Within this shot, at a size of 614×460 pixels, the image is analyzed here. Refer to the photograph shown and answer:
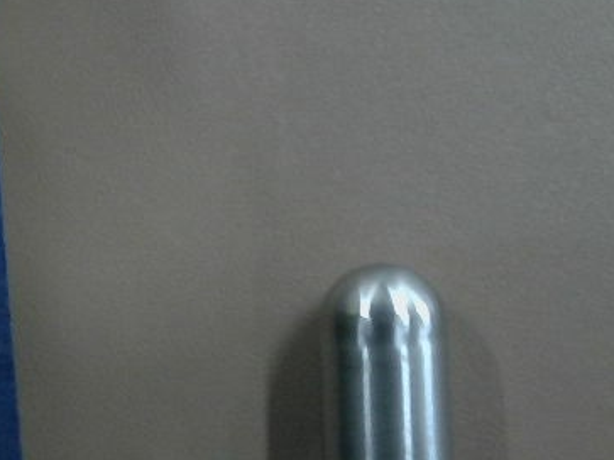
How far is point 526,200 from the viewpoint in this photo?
0.532 feet

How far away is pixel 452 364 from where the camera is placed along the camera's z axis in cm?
16.3

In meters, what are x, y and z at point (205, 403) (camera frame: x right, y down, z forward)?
(-0.020, 0.035, 0.165)

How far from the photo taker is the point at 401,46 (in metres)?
0.162

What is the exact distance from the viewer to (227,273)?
164 millimetres

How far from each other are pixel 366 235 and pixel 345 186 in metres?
0.011

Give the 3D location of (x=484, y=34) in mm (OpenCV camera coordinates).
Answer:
(37, -41, 162)

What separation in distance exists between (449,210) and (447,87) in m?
0.026

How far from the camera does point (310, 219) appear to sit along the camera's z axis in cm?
16.3

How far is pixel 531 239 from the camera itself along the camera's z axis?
0.533ft

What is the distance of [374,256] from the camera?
0.163 metres

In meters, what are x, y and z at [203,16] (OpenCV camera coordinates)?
(-0.022, -0.045, 0.163)

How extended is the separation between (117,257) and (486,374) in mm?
79

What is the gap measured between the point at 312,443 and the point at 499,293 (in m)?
0.049

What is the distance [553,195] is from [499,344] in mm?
33

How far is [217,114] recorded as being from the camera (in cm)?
16.3

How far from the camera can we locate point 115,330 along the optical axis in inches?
6.50

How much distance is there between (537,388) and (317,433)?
46mm
